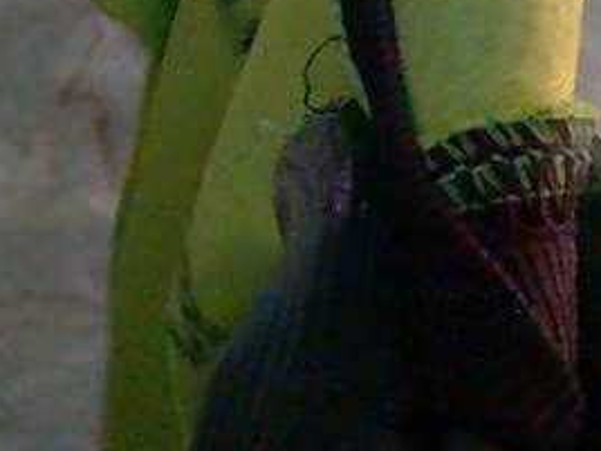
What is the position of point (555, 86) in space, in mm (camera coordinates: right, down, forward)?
(21, -11, 73)

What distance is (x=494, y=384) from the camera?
61 millimetres

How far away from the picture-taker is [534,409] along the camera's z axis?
0.06m

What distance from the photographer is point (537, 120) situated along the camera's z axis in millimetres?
70

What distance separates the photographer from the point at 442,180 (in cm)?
6.9

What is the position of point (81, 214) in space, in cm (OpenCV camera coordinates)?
(-19.9, -1.3, 85.5)

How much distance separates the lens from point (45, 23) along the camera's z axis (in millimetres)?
942

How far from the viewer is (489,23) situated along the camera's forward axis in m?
0.07

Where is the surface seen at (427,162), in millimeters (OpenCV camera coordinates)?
(10, -5, 70)

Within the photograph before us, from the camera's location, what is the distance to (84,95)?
35.75 inches

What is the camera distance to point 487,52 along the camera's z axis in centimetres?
7.3

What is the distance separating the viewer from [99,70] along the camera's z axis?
3.026 ft

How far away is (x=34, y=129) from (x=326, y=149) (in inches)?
33.80
